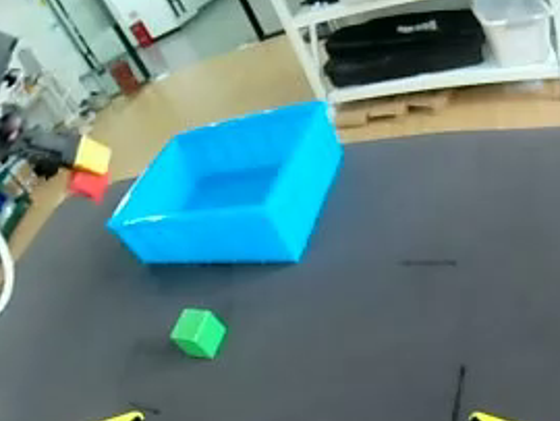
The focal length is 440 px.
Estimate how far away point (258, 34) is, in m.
3.378
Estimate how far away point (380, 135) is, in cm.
179.2
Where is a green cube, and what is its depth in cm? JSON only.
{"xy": [196, 330], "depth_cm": 35.6}
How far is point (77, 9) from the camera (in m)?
3.431
